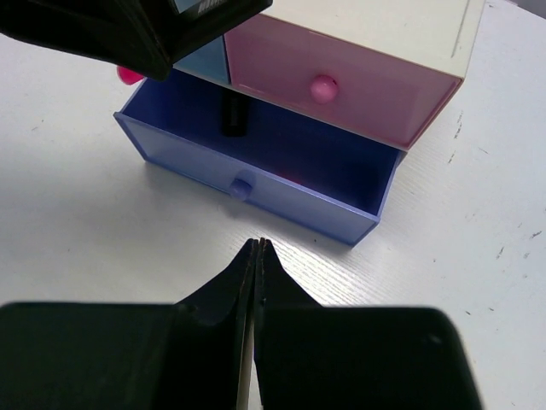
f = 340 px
Looking at the pink knob at [325, 89], how wide is it?

0.7 in

I'd like the distance from the camera to the pink knob at [325, 89].
A) 8.8 in B) 4.9 in

A)

Any idea how far the pink knob at [325, 89] is from the light-blue drawer at [207, 63]?
A) 3.9 in B) 7.0 in

A)

Camera-to-blue-purple drawer at [319, 175] range?
A) 13.2 in B) 8.0 in

A)

